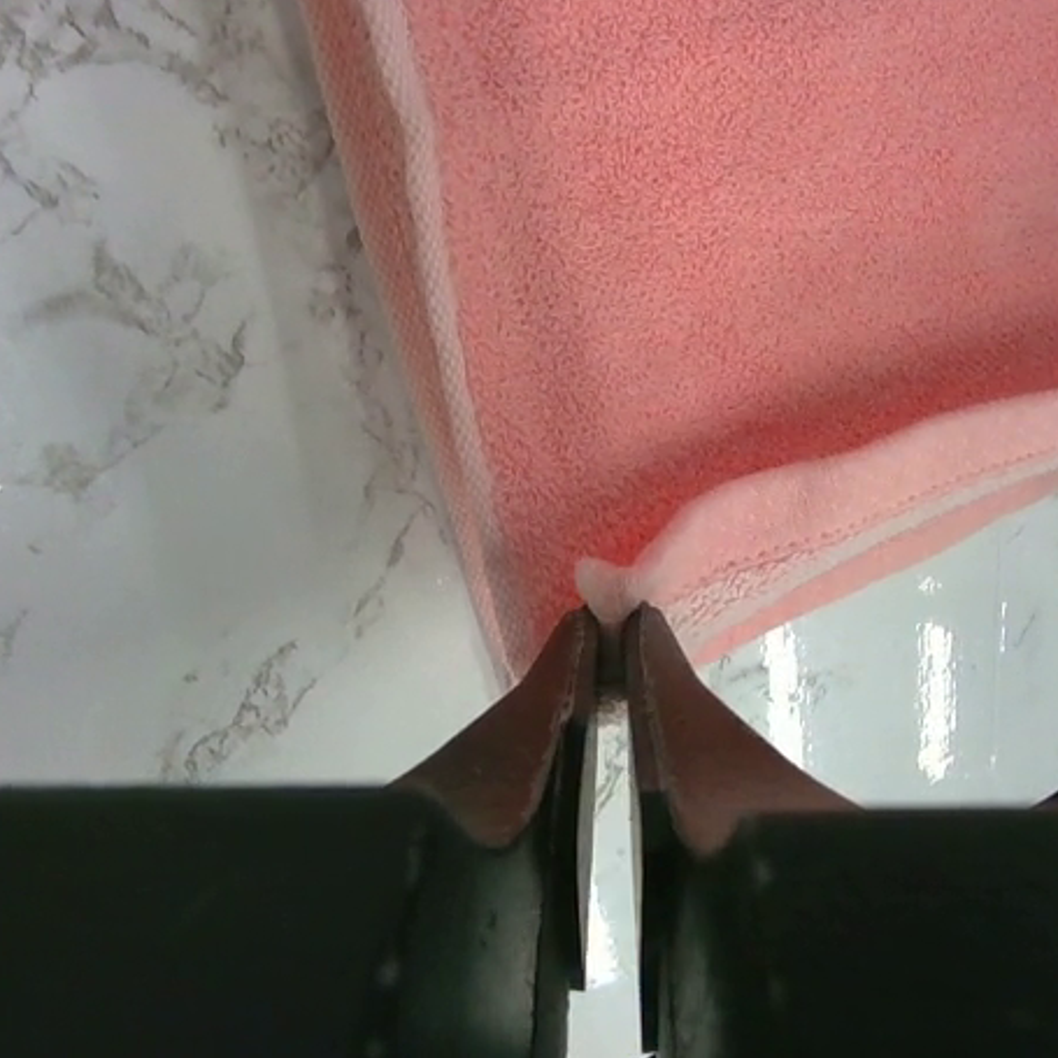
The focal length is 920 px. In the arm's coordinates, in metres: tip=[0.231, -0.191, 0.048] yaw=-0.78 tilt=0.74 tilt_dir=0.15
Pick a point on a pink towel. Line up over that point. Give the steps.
Pink towel: at (863, 236)
Where the gripper would land: (610, 631)
Gap right in the image ≈ 0.076 m
Gap up in the image ≈ 0.061 m
Image right, in the arm's axes = (cos(yaw), sin(yaw)) = (cos(-0.78), sin(-0.78)) = (0.711, -0.703)
Image up, in the arm's axes = (-sin(yaw), cos(yaw)) = (0.703, 0.711)
Move = gap right * image right + gap up * image up = 0.076 * (0.711, -0.703) + 0.061 * (0.703, 0.711) = (0.097, -0.010) m
Goal = tip + move = (0.231, -0.191) + (0.097, -0.010) = (0.328, -0.201) m
Length of the move = sqrt(0.097^2 + (-0.010)^2) = 0.098 m
Lined up already (within 0.02 m)? 0.098 >= 0.02, so no
